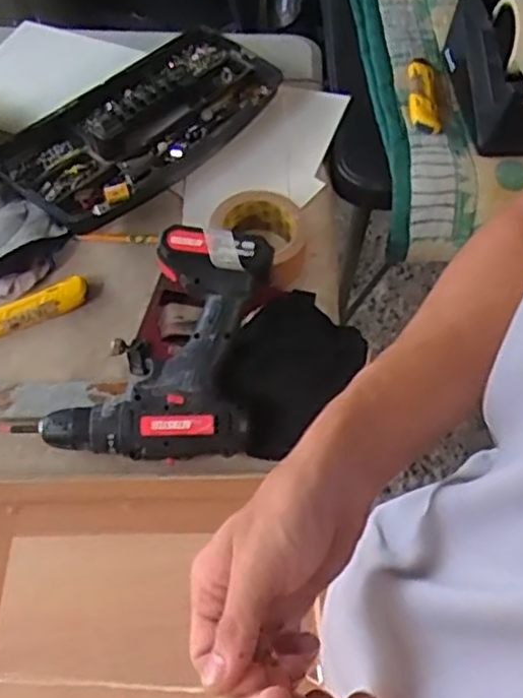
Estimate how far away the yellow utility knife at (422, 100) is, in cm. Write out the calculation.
Edges: (417, 58), (427, 133)
Physical span parallel to the image plane ~ 9.5 cm
Span in the image = sqrt((427 - 417)**2 + (133 - 58)**2) = 76 px
Focal length ~ 700 px
Distance from the camera = focal length * physical span / span in the image = 700 * 9.5 / 76 = 87.5 cm
